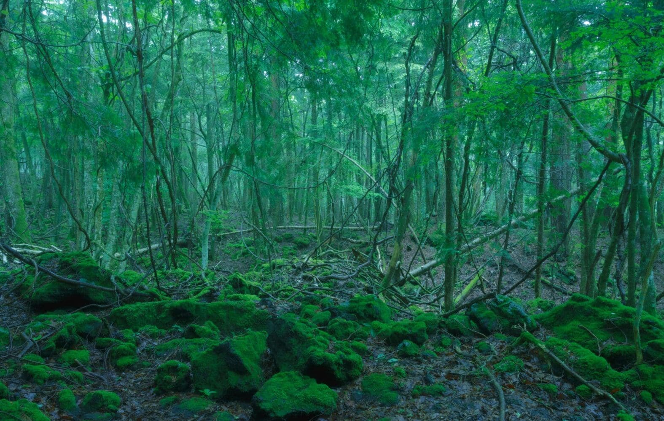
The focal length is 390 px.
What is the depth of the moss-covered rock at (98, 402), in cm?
359.2
